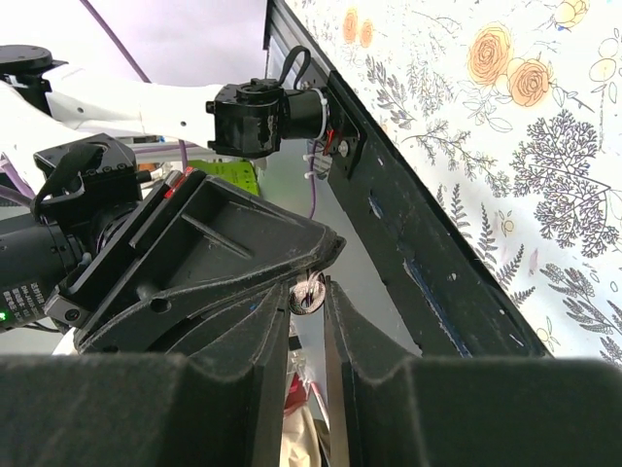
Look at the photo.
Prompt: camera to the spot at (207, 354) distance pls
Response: 0.076m

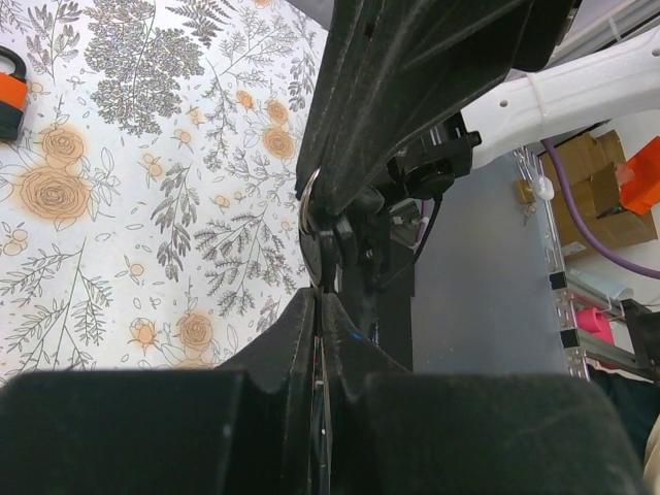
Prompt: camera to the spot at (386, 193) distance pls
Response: 0.448m

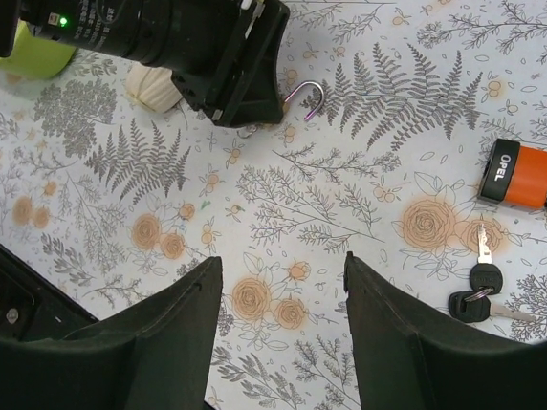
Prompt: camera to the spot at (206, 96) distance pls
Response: 0.277m

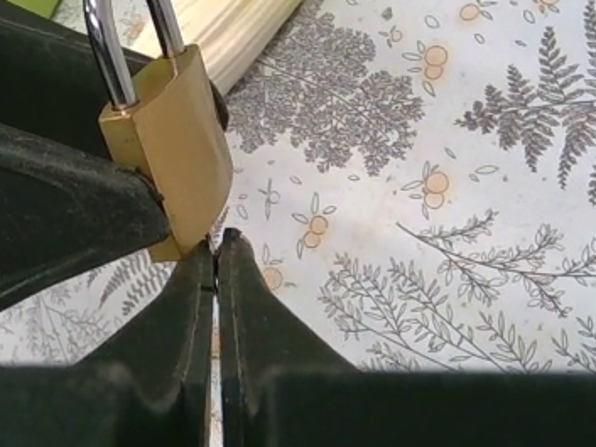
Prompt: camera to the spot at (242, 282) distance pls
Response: 0.115m

